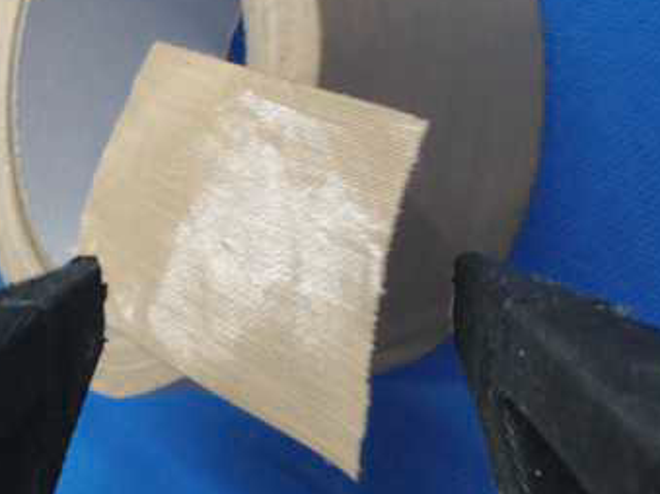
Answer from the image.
depth reading for the roll at (378, 39):
17.3 centimeters
less depth (pixel (37, 18) vs pixel (343, 339)):
Pixel (343, 339)
distance from camera to the tape at (252, 253):
17.4 centimeters
pixel (427, 491) camera depth:
21.5 centimeters
which farther pixel (259, 271) vs pixel (213, 485):
Pixel (213, 485)
true distance pixel (343, 339) to pixel (37, 18):
11.0 centimeters
pixel (468, 409) depth from viewpoint:
20.9 centimeters
